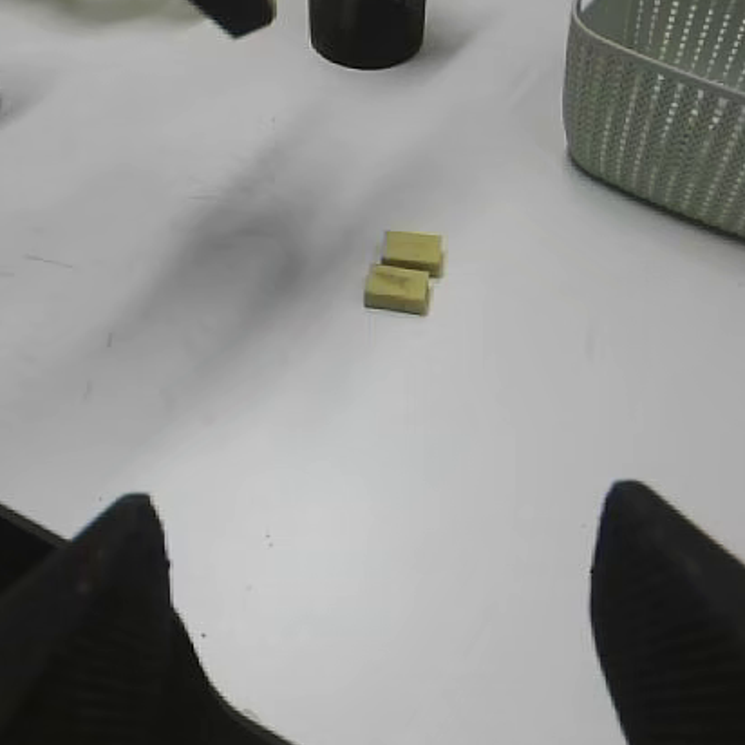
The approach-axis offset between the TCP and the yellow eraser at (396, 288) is 12.6 inches.
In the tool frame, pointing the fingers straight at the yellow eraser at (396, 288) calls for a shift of 0.4 inches right and 2.8 inches down.
